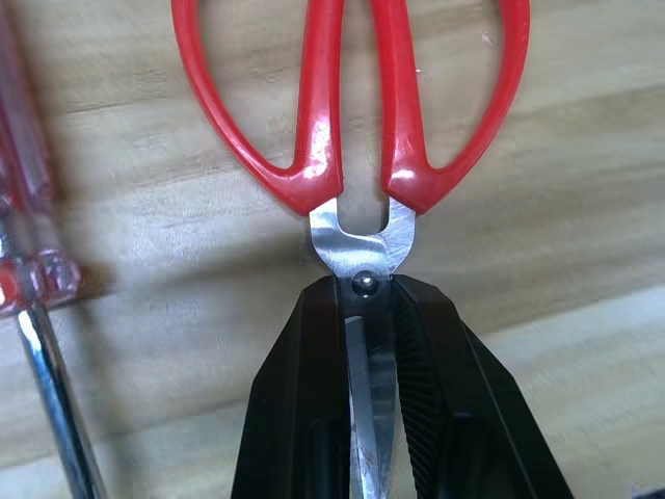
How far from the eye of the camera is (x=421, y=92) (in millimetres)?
108

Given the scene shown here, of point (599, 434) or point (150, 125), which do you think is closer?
point (150, 125)

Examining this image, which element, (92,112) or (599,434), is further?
(599,434)

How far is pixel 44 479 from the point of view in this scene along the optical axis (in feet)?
0.332

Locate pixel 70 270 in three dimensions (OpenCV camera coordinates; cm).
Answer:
(-6.3, 0.5, 9.8)

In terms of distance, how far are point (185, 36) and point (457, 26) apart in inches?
2.71

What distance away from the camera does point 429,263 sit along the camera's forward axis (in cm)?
11.3

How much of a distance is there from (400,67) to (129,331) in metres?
0.094

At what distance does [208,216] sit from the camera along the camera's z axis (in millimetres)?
103

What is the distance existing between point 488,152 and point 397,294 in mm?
51

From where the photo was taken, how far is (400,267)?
0.372ft

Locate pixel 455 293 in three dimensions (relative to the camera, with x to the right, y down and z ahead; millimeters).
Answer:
(34, 12, 114)

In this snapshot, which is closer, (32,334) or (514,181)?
(32,334)

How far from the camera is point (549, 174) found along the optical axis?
0.115m

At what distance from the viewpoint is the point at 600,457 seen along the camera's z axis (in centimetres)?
12.3

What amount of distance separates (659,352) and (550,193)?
0.197 ft

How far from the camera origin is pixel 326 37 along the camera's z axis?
0.308 feet

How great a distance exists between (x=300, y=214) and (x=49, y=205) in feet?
0.195

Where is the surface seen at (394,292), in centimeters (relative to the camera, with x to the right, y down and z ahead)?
(1.5, 1.0, 9.6)

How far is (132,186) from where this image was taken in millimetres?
100
